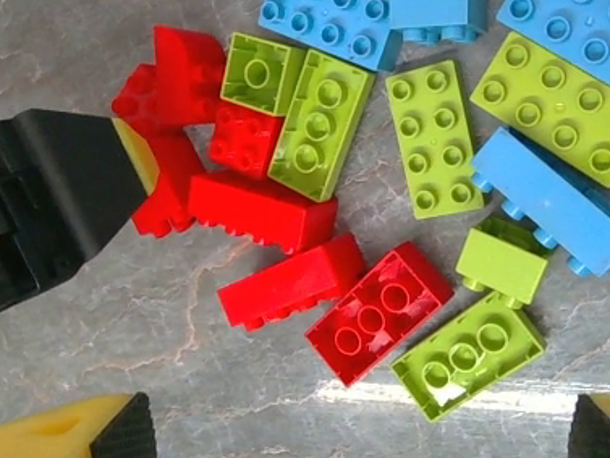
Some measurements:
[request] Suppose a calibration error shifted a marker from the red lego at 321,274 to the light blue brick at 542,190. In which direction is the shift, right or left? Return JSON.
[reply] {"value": "right"}
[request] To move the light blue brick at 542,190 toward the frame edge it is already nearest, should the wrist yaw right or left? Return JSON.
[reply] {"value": "left"}
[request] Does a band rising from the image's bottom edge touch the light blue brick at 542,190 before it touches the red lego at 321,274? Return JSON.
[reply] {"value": "no"}
